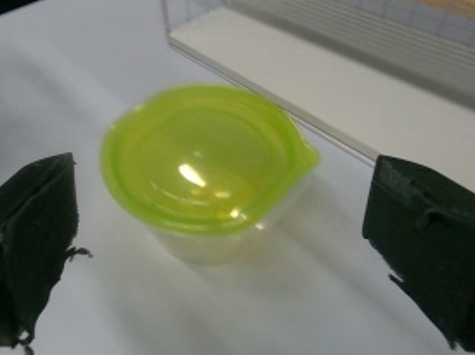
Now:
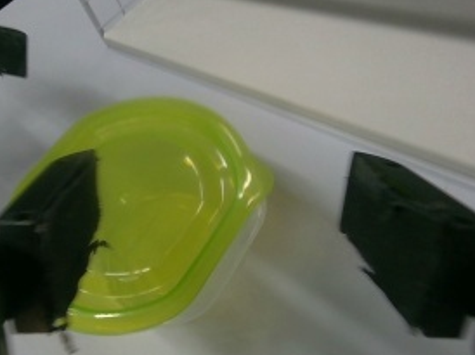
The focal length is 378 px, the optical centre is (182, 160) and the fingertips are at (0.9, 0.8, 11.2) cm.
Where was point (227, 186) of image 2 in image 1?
[282, 161]
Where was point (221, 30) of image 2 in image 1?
[272, 54]
